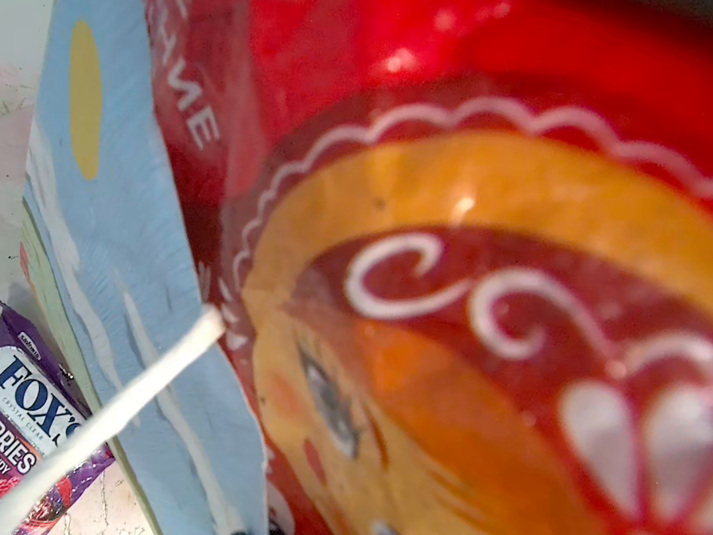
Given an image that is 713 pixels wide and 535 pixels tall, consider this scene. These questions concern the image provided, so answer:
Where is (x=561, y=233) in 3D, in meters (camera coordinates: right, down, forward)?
(0.019, -0.003, 0.050)

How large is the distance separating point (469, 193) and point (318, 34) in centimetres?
2.4

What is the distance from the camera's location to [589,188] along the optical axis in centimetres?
5.0

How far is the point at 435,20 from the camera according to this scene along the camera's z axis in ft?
0.166

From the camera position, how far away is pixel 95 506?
274 mm

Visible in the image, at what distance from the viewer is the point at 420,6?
0.050 m

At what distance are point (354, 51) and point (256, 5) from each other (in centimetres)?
1.5

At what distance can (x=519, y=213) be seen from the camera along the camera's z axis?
0.051 m

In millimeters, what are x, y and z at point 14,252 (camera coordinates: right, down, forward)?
(-266, -12, 298)

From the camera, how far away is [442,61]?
0.167 ft

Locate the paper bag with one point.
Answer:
[115, 202]

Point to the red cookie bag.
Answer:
[528, 307]

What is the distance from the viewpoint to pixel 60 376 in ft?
0.880

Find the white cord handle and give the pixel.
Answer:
(115,410)

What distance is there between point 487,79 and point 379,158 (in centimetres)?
1.3

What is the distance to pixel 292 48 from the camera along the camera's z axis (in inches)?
2.15
